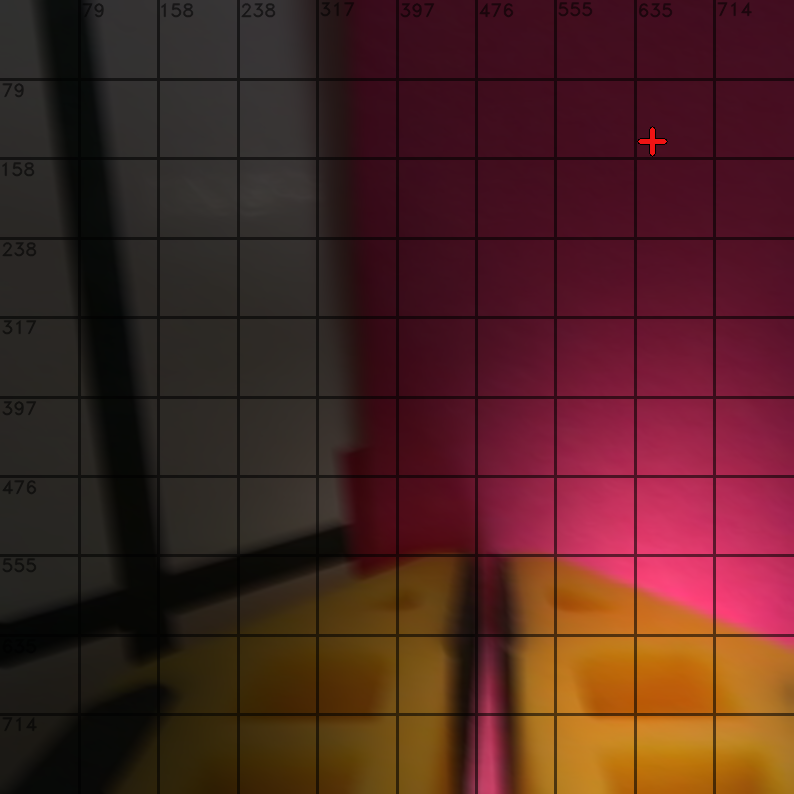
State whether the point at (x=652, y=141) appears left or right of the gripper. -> right
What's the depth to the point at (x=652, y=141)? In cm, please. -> about 10.2 cm
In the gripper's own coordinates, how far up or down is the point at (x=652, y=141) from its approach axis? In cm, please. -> up: 4.1 cm
